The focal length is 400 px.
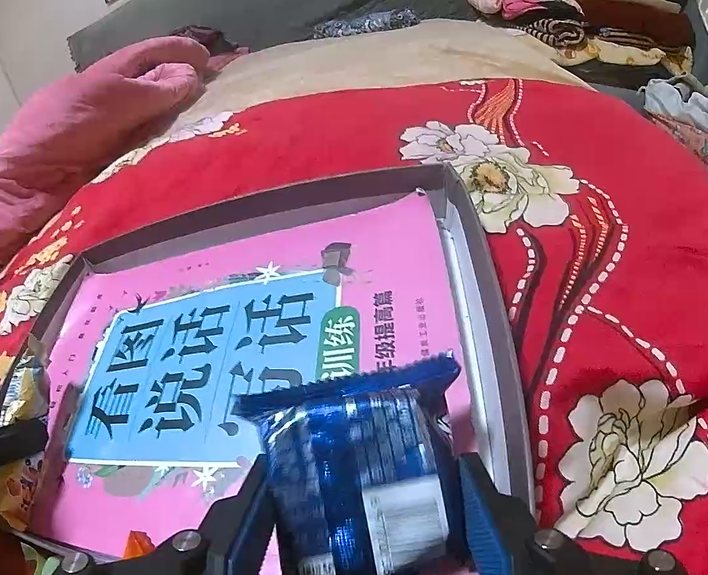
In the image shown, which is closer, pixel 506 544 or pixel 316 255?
pixel 506 544

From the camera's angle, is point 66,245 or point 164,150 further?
point 164,150

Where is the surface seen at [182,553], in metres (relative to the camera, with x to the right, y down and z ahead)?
(-0.036, 0.052, 0.062)

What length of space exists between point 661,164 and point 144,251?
0.42 m

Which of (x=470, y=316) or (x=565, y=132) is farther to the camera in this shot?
(x=565, y=132)

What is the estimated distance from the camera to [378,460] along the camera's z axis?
0.09 meters

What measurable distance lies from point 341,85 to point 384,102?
0.20 m

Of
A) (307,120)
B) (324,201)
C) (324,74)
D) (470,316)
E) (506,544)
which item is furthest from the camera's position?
(324,74)

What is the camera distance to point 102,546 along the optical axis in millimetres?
127

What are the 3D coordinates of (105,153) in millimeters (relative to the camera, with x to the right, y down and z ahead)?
(-504, -298, 673)

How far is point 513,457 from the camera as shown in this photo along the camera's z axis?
10.9 cm

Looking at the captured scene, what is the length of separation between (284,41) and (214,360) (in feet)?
6.16

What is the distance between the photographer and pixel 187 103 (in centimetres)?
90.7

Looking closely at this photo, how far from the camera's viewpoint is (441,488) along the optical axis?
0.09 m

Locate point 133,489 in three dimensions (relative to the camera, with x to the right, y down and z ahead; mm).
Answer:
(-105, 88, 147)

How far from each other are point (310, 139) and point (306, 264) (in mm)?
217

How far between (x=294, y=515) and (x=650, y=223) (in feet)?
0.77

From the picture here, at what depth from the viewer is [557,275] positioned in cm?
16.9

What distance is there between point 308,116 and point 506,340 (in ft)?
1.36

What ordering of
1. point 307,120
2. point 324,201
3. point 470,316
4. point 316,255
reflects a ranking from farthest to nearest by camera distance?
point 307,120 → point 324,201 → point 316,255 → point 470,316

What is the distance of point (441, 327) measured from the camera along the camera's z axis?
0.573ft

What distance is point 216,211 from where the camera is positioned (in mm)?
268

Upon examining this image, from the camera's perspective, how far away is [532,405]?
13.1cm
